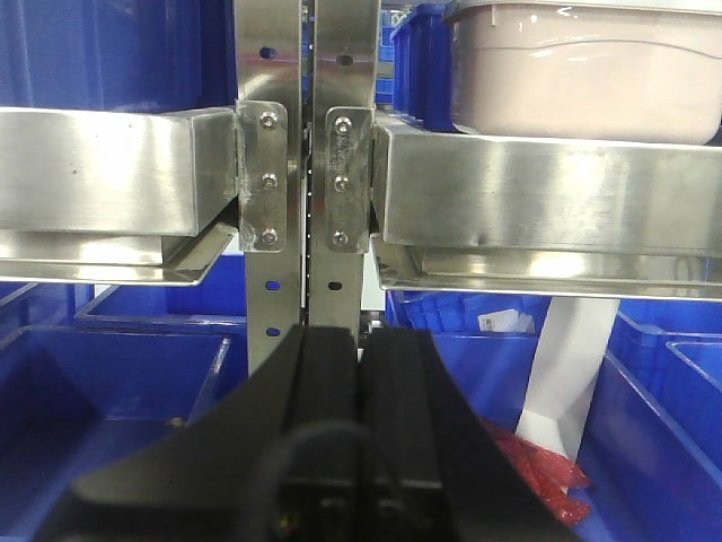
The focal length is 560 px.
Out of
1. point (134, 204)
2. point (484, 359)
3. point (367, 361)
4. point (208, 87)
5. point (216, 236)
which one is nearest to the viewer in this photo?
point (367, 361)

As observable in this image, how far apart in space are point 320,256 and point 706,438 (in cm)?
66.7

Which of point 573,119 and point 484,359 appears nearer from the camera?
point 573,119

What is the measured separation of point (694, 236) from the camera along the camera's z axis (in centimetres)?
34.5

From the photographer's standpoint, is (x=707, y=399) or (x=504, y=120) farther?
(x=707, y=399)

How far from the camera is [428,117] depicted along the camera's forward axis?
621 mm

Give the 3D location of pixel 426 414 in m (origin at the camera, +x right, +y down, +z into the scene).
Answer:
(0.012, 0.026, 0.084)

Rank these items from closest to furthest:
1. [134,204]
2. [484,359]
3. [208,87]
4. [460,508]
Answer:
[460,508] → [134,204] → [208,87] → [484,359]

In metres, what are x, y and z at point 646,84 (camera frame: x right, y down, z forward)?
(0.201, -0.108, 0.376)

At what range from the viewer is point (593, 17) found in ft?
1.286

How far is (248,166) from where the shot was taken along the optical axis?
41.9 cm

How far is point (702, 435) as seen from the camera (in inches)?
31.27

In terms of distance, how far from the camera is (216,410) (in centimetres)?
8.1

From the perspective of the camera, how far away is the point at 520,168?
331mm

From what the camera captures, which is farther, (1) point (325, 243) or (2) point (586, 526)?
(2) point (586, 526)

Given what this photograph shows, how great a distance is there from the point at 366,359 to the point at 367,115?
1.105 ft

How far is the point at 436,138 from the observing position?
0.332 m

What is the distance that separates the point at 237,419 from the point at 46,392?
102.9 cm

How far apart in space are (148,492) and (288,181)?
1.250 feet

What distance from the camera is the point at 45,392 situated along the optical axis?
95.2 cm

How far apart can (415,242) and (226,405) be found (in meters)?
0.272

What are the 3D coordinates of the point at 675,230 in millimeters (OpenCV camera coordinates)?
(200, -8, 343)

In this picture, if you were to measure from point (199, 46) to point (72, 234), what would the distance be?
1.333ft
